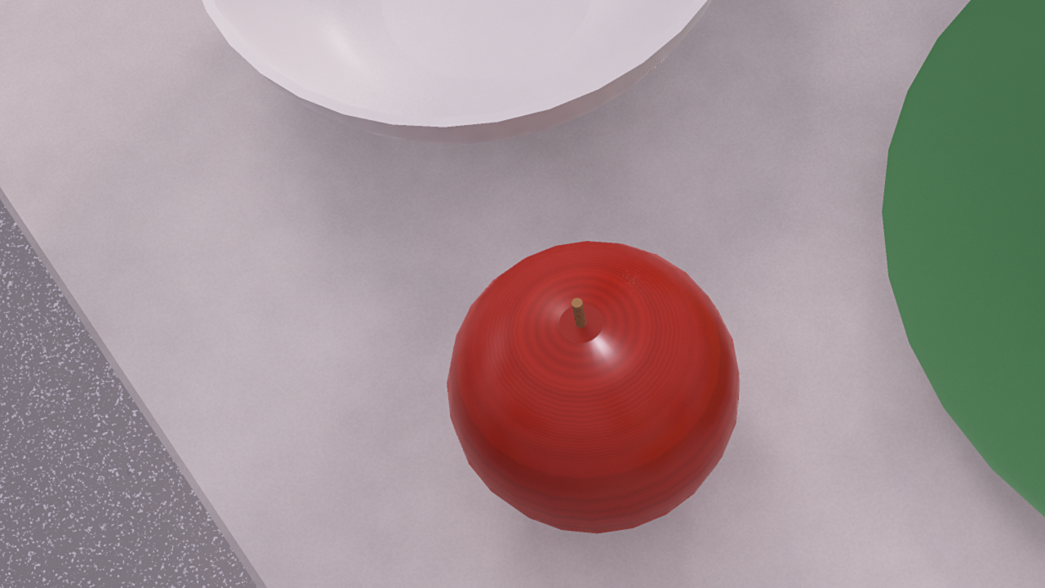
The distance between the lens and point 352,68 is 556 mm.
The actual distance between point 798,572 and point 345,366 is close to 135 mm.
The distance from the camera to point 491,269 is 527 mm.
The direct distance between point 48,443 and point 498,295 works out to 835 mm.
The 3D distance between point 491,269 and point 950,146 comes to 130 mm.
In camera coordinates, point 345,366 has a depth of 518 mm.
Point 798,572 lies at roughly 474 mm from the camera.
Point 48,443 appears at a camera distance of 1227 mm.
